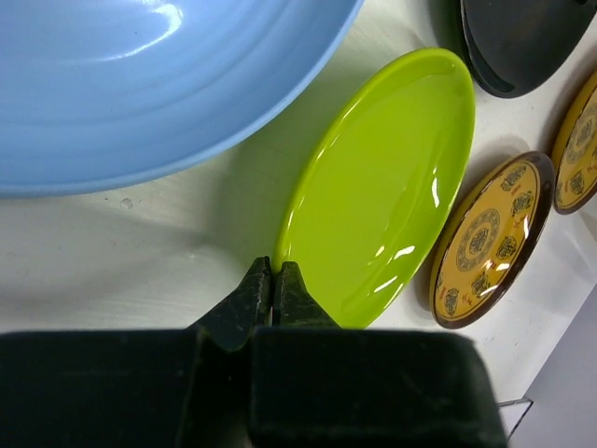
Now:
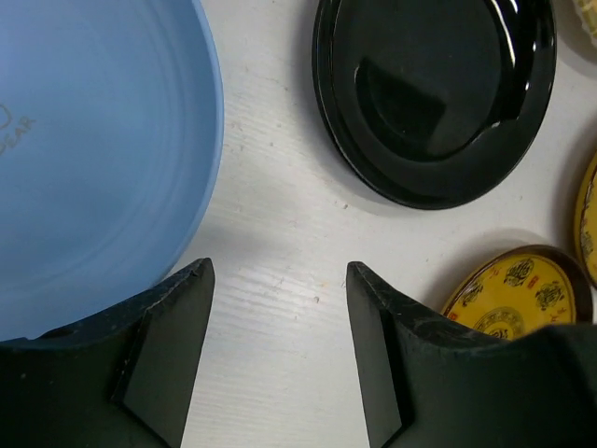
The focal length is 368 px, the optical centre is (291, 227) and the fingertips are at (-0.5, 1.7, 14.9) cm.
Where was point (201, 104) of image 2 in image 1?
out of view
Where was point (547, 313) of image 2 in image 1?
[513, 219]
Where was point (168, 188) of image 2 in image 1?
out of view
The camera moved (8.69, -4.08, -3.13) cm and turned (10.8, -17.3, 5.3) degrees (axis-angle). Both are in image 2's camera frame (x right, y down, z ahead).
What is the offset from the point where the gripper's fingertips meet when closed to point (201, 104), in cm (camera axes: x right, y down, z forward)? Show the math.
Match in image 1: out of view, so can't triangulate
Depth ≈ 15.2 cm
Right of the camera = (x − centre x) × depth ÷ focal length = (201 − 291) × 15.2 ÷ 368 = -3.7 cm
Down from the camera = (y − centre y) × depth ÷ focal length = (104 − 227) × 15.2 ÷ 368 = -5.1 cm
Offset = (right, down, depth) − fingertips = (-3.7, -5.1, 15.2) − (-0.5, 1.7, 14.9) = (-3.2, -6.8, 0.3) cm
Between the fingers? no
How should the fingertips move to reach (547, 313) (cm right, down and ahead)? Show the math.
Match in image 1: (513, 219)
Lens distortion: small
With the camera's turn undone = (513, 219) rotated by (-10.8, 17.3, -5.3) degrees = (710, 264)
Disparity in x = 710 − 547 = 163 px
Pixels from centre = 710 − 291 = 419 px
Depth = (focal length × move right − pixels from centre × move ahead) ÷ disparity = (368 × 8.69 − 419 × (-3.13)) ÷ 163 = (3197.92 − (-1311.47)) ÷ 163 = 4509.39 ÷ 163 = 27.7 cm
Right of the camera ≈ 19.5 cm
Down from the camera ≈ 6.5 cm
Offset = (right, down, depth) − fingertips = (19.5, 6.5, 27.7) − (-0.5, 1.7, 14.9) = (20.0, 4.8, 12.8) cm
Between the fingers? no
